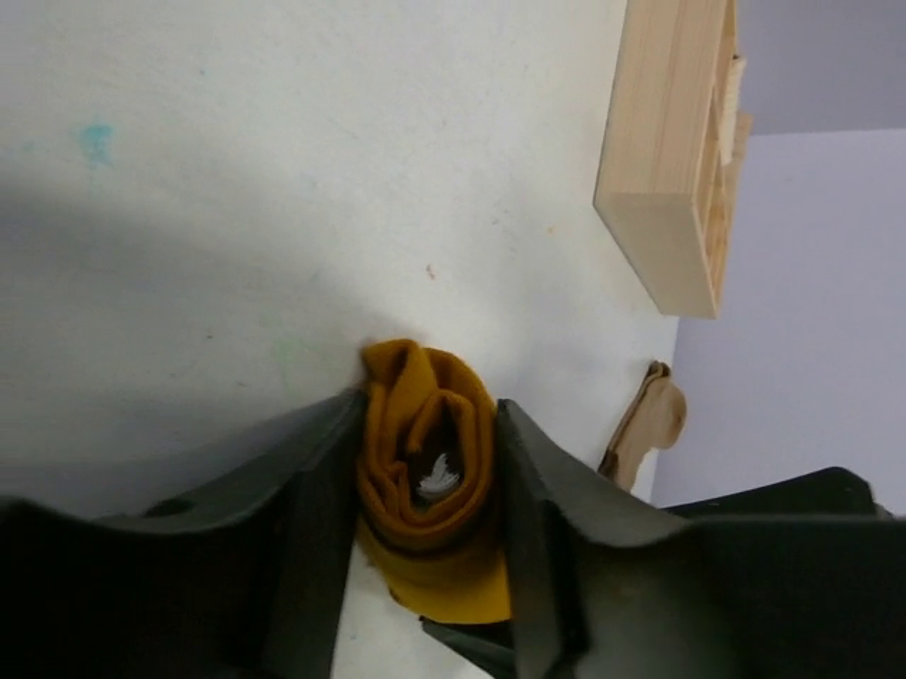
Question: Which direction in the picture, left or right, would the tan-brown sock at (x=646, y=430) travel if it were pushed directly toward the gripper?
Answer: Left.

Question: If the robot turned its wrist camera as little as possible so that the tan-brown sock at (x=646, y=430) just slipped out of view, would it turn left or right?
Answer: Left.

